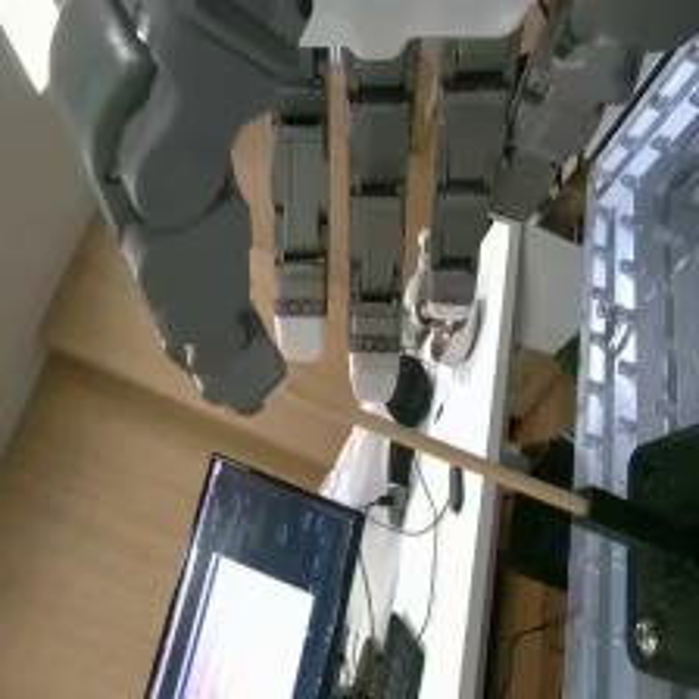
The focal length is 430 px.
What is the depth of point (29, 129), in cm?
210.1
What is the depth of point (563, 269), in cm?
67.5
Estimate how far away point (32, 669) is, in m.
2.106
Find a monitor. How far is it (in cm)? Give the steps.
Location: (257, 610)
Endpoints: (182, 576), (342, 621)
Apparent size = √((342 - 182)² + (621 - 576)²) = 166 px
Actual size ≈ 31.6 cm
Distance = focal length · actual size / apparent size = 430 · 31.6 / 166 = 81.9 cm
